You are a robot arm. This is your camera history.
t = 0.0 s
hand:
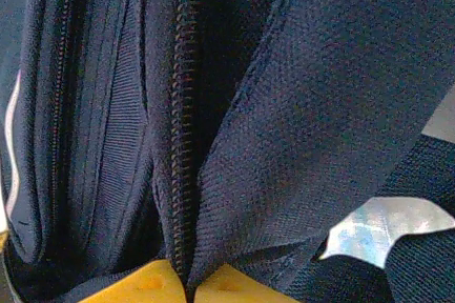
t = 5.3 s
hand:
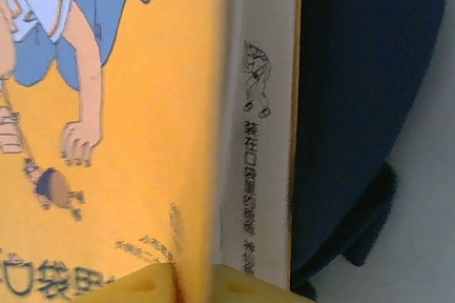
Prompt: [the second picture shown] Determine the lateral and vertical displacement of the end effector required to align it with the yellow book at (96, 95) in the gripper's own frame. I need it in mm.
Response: Jog 23 mm to the left and 37 mm up.

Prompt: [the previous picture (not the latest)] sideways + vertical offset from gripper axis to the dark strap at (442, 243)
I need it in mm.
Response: 64 mm to the right and 0 mm up in the gripper frame.

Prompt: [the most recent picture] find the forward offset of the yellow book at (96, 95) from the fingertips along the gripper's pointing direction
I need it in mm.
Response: Close to 24 mm.

